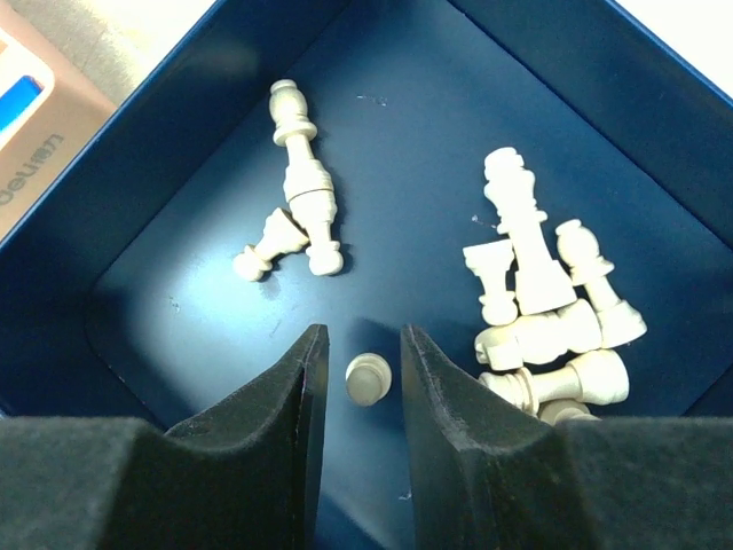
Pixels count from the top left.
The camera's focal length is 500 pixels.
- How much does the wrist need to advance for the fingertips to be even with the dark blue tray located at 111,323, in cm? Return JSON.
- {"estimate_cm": 2.2}
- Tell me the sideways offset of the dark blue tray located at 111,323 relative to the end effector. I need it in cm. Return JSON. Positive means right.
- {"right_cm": -9.5}
